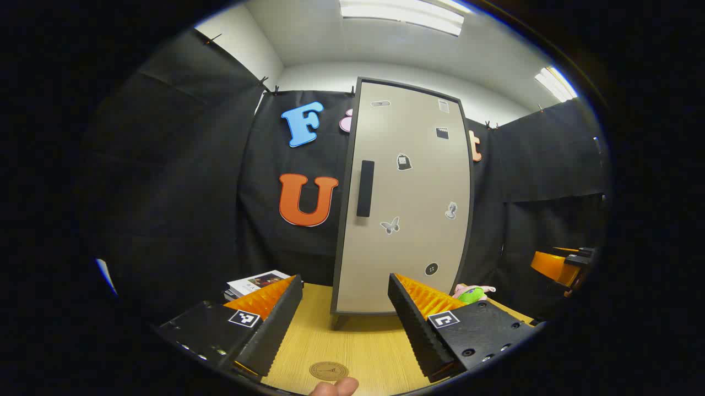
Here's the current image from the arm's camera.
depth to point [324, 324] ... 44.8 cm
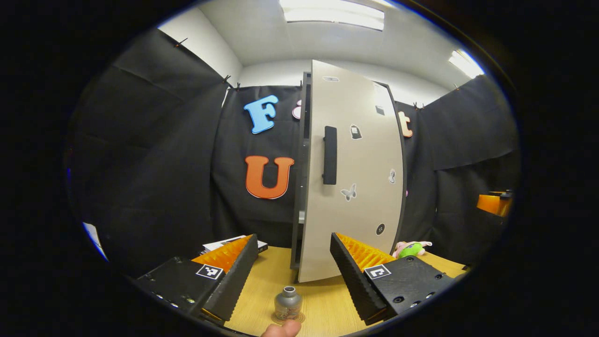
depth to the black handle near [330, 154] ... 30.8 cm
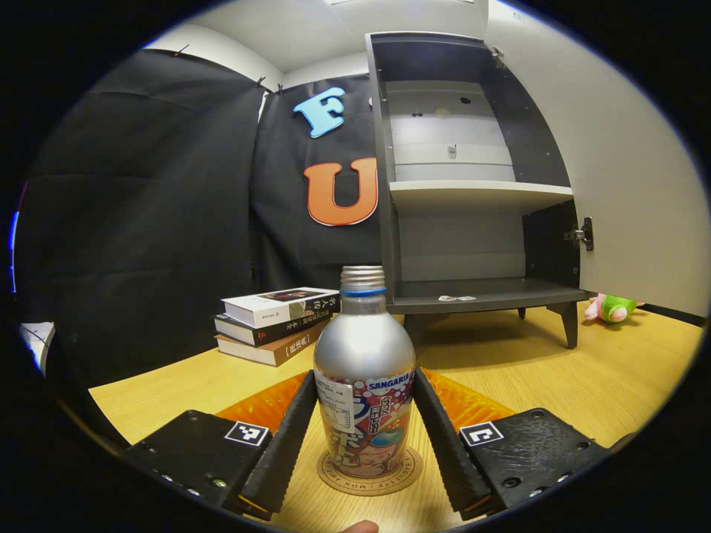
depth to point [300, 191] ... 83.8 cm
